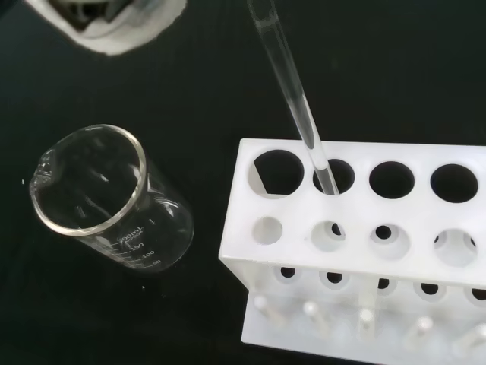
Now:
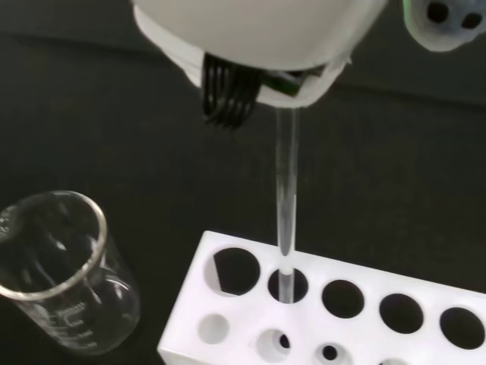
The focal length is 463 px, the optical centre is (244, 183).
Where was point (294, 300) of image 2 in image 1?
[340, 190]
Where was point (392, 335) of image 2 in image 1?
[447, 206]
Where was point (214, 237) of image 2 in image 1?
[251, 143]
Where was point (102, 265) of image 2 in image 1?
[149, 189]
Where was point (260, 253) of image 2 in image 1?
[299, 150]
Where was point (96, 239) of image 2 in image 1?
[137, 166]
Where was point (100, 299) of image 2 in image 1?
[154, 221]
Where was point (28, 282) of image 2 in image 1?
[84, 217]
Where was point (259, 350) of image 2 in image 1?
[313, 241]
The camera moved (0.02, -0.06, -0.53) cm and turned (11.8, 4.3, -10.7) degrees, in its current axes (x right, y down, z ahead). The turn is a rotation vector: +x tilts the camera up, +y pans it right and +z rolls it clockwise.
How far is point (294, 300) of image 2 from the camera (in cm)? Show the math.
In image 1: (340, 190)
Lens distortion: small
With the camera's turn undone = (340, 190) rotated by (-11.8, -4.3, 10.7) degrees = (295, 301)
Disparity in x = 295 − 294 = 1 px, too small to triangulate
Estimated depth ≈ 23.3 cm
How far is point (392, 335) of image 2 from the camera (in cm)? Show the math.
In image 1: (447, 206)
Lens distortion: small
With the camera's turn undone = (447, 206) rotated by (-11.8, -4.3, 10.7) degrees = (397, 336)
Disparity in x = 397 − 392 = 5 px, too small to triangulate
Estimated depth ≈ 21.5 cm
